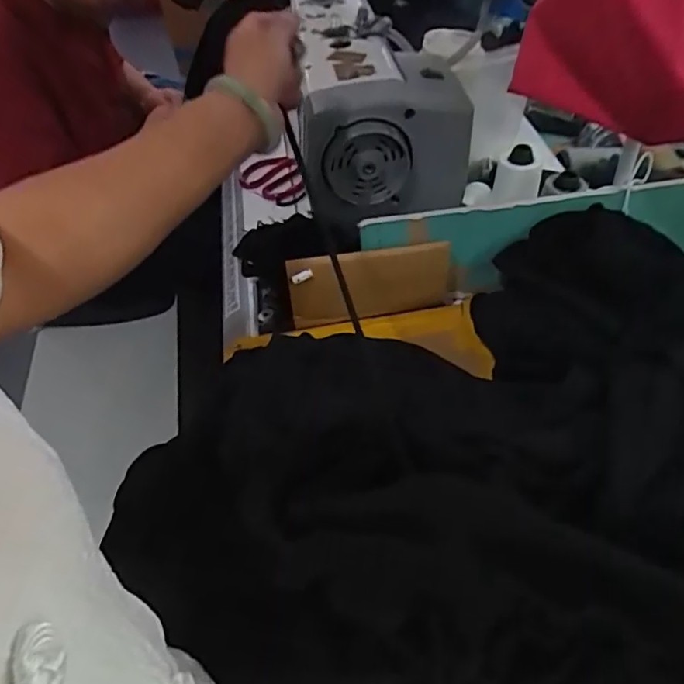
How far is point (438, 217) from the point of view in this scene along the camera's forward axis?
600mm

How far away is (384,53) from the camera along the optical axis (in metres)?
0.640

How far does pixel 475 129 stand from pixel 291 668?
2.688ft

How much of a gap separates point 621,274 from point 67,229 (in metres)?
0.478

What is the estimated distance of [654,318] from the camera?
501mm

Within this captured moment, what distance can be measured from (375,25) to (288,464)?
0.555 meters

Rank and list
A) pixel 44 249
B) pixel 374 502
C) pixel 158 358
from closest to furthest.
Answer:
pixel 374 502
pixel 44 249
pixel 158 358

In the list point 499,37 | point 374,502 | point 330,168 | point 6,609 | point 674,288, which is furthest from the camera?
point 499,37

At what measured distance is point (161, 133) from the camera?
0.414 meters

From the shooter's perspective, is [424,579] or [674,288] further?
[674,288]

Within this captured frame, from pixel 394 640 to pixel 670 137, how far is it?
462 millimetres

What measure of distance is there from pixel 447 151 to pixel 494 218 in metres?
0.147

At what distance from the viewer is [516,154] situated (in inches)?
26.97

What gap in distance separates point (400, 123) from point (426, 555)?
459 millimetres

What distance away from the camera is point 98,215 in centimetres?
39.3

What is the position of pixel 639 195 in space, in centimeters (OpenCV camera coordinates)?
(32.7, -16.1, 61.1)

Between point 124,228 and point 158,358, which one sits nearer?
point 124,228

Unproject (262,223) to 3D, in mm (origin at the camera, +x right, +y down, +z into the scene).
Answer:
(-110, -164, 772)

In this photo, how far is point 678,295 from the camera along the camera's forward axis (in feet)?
1.678

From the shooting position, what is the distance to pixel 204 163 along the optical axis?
1.371 ft

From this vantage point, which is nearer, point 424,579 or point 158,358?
point 424,579

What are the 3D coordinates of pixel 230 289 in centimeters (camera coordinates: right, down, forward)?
(-14.7, -6.9, 73.9)

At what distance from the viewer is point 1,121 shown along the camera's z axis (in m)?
0.800
